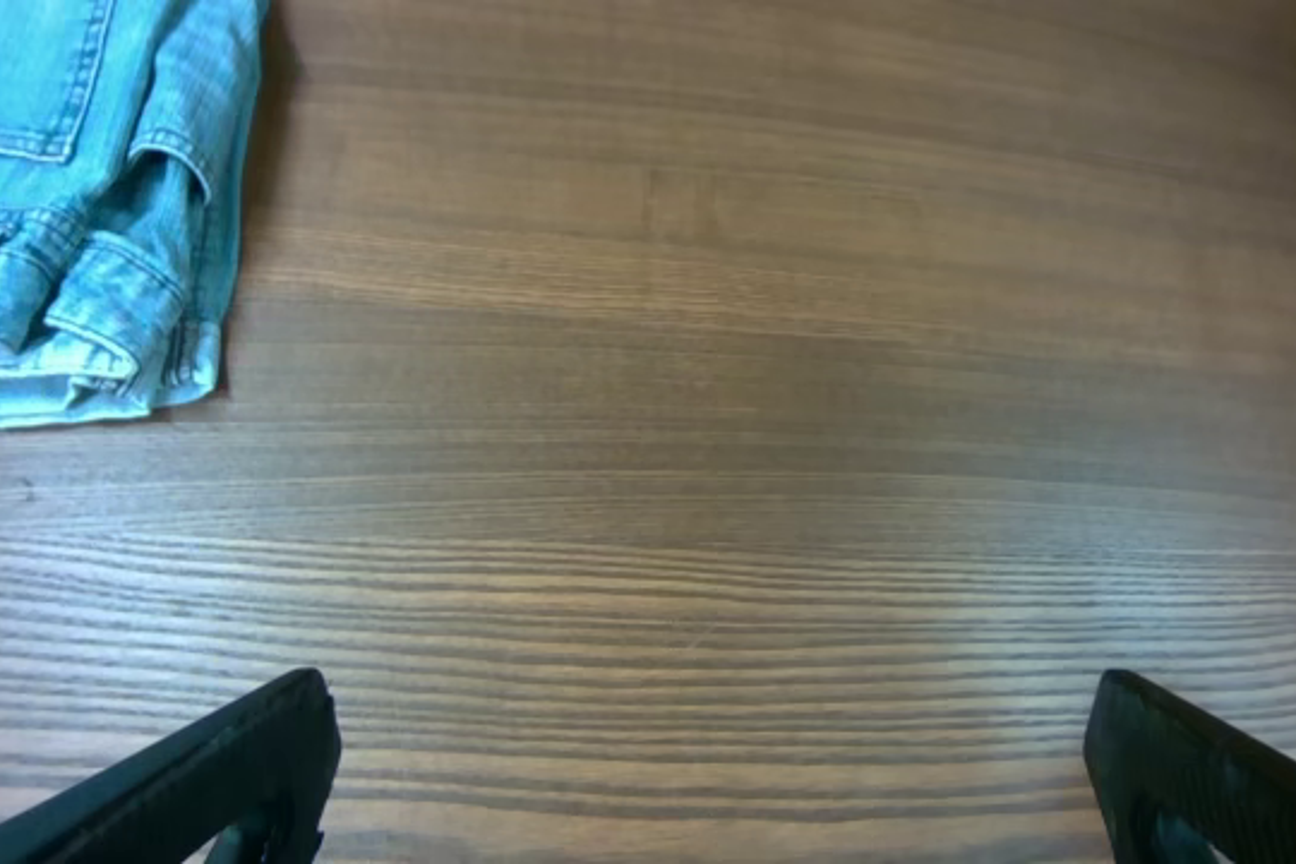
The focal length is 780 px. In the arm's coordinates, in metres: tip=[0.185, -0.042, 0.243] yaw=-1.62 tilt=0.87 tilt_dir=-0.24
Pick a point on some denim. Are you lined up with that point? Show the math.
Denim: pixel (106, 85)
Where the gripper would land if lowered straight down: (583, 739)
Offset right in the image: about -0.234 m
Offset up in the image: about 0.266 m
Image right, in the arm's axes = (cos(yaw), sin(yaw)) = (cos(-1.62), sin(-1.62)) = (-0.049, -0.999)
Image up, in the arm's axes = (-sin(yaw), cos(yaw)) = (0.999, -0.049)
Move = offset right * image right + offset up * image up = -0.234 * (-0.049, -0.999) + 0.266 * (0.999, -0.049) = (0.277, 0.221) m
Goal = tip + move = (0.185, -0.042) + (0.277, 0.221) = (0.462, 0.179) m
Distance to move = sqrt(0.277^2 + 0.221^2) = 0.354 m
Lined up (within 0.02 m)? 0.354 >= 0.02, so no
